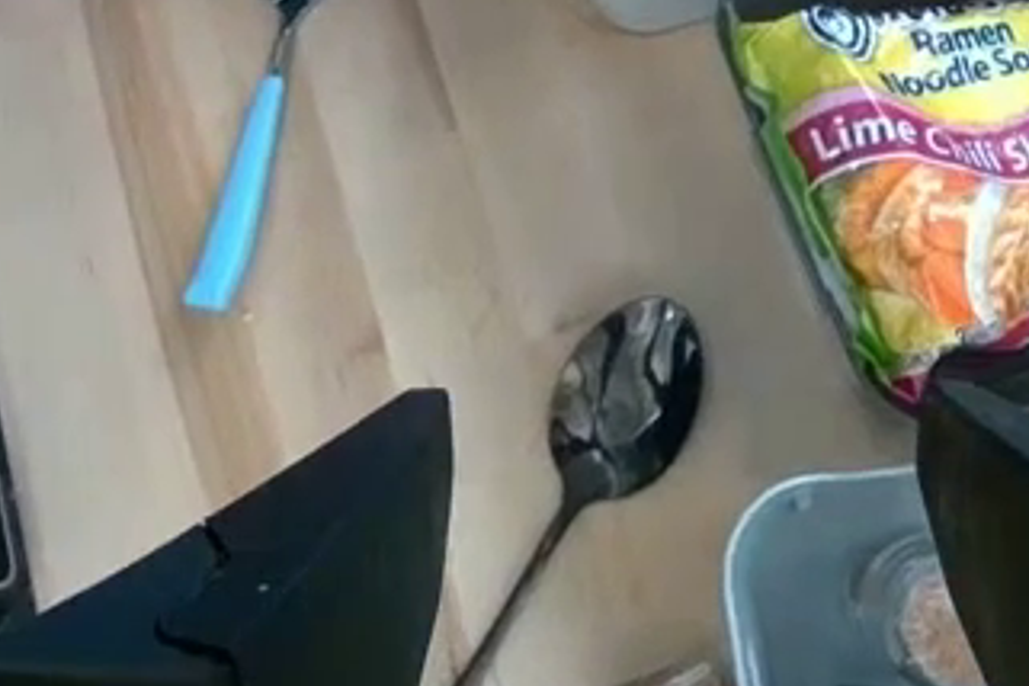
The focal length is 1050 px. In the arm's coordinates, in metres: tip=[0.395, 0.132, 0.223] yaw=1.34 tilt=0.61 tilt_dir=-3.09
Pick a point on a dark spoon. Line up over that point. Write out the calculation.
Dark spoon: pixel (626, 386)
Where the gripper would land: (775, 480)
Error right in the image ~ -0.042 m
Error up in the image ~ 0.027 m
Image right, in the arm's axes = (cos(yaw), sin(yaw)) = (cos(1.34), sin(1.34)) = (0.229, 0.973)
Image up, in the arm's axes = (-sin(yaw), cos(yaw)) = (-0.973, 0.229)
Move = error right * image right + error up * image up = -0.042 * (0.229, 0.973) + 0.027 * (-0.973, 0.229) = (-0.036, -0.035) m
Goal = tip + move = (0.395, 0.132) + (-0.036, -0.035) = (0.359, 0.097) m
Distance to move = sqrt((-0.036)**2 + (-0.035)**2) = 0.050 m
Lined up before the move (within 0.02 m)? 0.050 >= 0.02, so no
